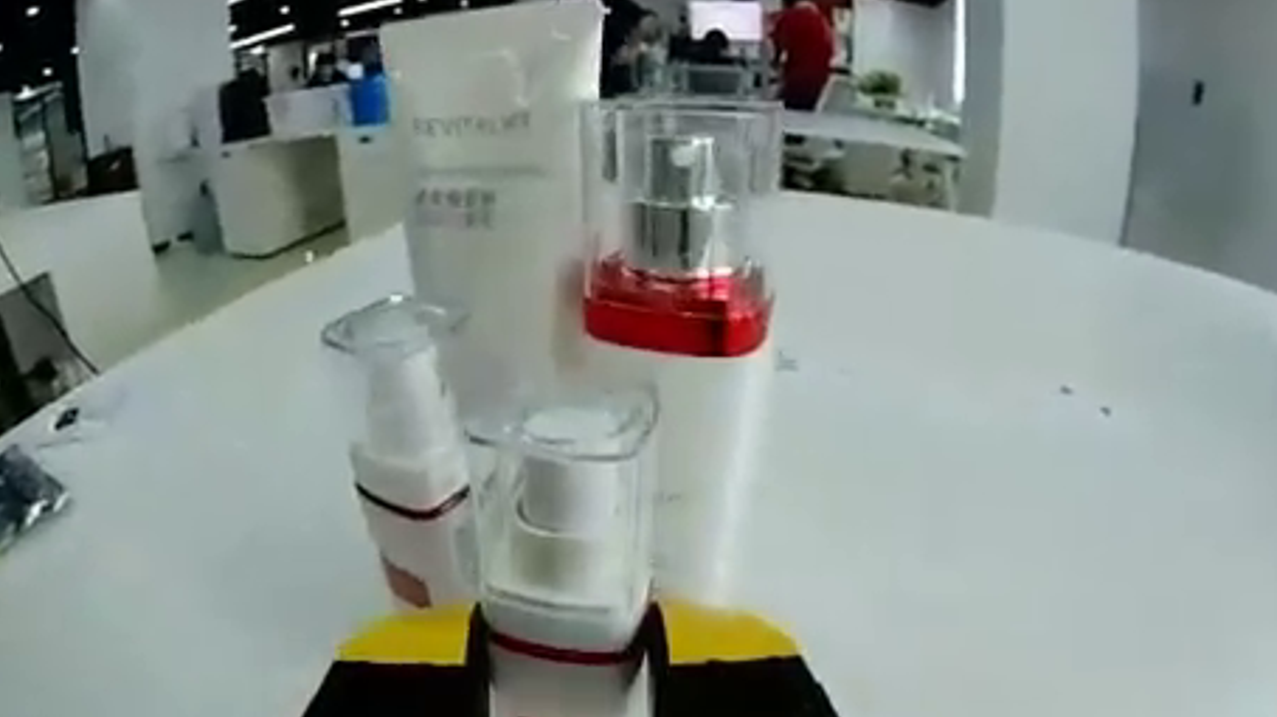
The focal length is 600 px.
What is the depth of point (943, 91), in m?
4.40
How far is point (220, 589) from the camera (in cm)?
19.9
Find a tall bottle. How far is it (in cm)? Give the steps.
Location: (682, 189)
Endpoints: (588, 350), (771, 353)
Size in the image = √((771 − 588)² + (353 − 350)²) = 183 px
Actual size ≈ 3.7 cm
Distance = focal length × actual size ÷ size in the image = 600 × 3.7 ÷ 183 = 12.1 cm
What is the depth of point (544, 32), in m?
0.12
